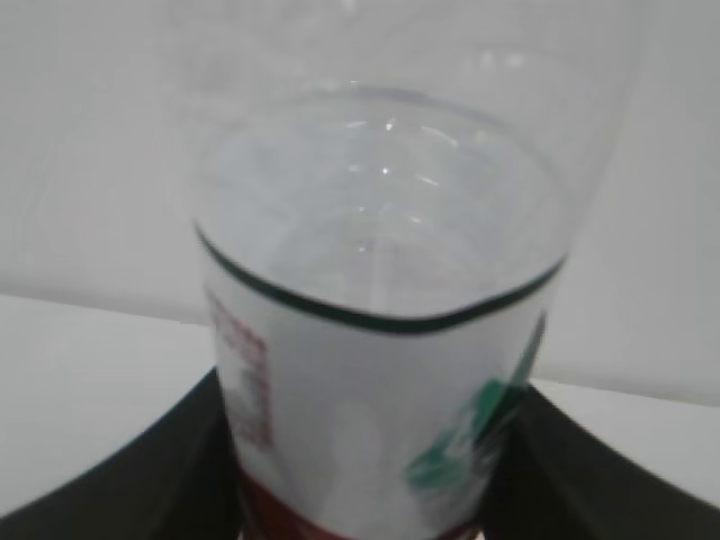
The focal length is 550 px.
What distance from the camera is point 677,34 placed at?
0.297 m

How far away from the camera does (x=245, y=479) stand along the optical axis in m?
0.101

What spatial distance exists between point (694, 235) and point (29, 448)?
421mm

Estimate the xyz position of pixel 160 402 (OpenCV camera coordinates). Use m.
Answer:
(-0.134, 0.101, 0.367)

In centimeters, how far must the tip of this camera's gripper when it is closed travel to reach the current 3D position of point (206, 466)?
4.7

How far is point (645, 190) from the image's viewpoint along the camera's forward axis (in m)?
0.340

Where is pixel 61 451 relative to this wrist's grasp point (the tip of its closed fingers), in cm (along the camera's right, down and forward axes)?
(-17.4, 9.3, 20.3)

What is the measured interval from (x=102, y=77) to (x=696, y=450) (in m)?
0.455

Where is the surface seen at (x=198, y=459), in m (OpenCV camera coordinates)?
(-0.023, 0.029, 0.077)

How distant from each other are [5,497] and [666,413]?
1.334 feet

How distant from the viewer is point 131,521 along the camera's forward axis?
0.061 meters

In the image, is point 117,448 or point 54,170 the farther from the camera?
point 54,170

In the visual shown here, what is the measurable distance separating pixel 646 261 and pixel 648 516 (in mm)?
336

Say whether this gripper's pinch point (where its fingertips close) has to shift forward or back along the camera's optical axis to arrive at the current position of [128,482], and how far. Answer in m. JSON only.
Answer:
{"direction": "back", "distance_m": 0.051}

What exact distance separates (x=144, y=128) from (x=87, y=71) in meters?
0.051

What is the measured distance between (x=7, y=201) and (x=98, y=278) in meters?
0.090

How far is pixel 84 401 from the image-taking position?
36.5 cm

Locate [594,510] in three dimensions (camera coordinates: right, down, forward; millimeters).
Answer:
(27, 30, 64)

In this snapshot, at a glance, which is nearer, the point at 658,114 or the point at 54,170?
the point at 658,114

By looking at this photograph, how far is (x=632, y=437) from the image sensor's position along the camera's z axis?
35.8 cm

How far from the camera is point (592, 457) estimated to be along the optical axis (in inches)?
3.01

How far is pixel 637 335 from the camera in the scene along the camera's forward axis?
1.268ft

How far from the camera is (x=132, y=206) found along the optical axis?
416 millimetres

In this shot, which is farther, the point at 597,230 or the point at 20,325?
the point at 20,325

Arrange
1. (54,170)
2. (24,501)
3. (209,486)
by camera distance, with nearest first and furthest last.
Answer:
(209,486), (24,501), (54,170)

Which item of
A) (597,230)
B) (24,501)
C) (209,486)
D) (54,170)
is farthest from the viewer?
(54,170)

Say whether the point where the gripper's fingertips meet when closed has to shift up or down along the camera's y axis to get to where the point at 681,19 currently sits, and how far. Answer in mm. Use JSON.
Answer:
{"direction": "up", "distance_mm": 147}
